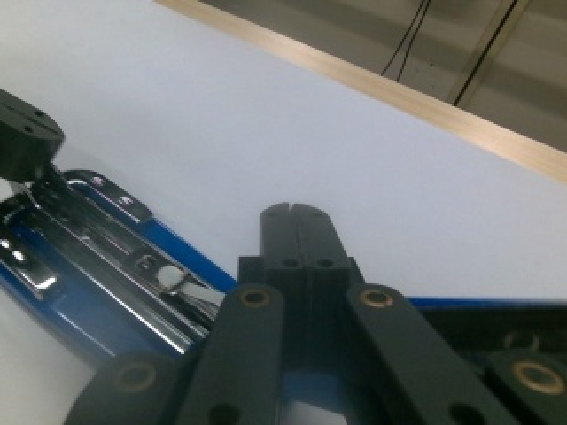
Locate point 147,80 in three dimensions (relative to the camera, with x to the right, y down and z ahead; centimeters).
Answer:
(-9.4, -9.2, 26.0)

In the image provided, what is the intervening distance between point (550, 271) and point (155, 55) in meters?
0.291

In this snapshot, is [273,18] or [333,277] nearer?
[333,277]

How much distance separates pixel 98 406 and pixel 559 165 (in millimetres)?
383

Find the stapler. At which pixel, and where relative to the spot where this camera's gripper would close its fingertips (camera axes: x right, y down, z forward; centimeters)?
(94, 285), offset (-6.4, 1.8, 1.3)

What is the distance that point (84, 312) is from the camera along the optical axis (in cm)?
12.4

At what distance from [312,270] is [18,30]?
322 mm

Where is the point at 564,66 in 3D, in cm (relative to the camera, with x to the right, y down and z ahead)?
(80.8, -42.2, 116.4)

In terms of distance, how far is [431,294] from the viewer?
0.583 feet

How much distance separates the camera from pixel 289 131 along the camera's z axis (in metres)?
0.249

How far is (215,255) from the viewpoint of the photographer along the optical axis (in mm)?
167

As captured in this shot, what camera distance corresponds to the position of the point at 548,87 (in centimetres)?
120.6

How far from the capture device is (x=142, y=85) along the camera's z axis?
0.254 metres

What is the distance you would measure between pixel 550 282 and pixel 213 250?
0.167 metres

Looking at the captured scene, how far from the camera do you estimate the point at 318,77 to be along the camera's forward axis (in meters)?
0.313

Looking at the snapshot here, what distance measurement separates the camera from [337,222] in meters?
0.199

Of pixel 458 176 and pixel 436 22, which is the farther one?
pixel 436 22

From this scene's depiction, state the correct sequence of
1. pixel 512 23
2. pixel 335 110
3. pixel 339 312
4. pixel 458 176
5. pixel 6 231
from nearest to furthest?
pixel 339 312 < pixel 6 231 < pixel 458 176 < pixel 335 110 < pixel 512 23
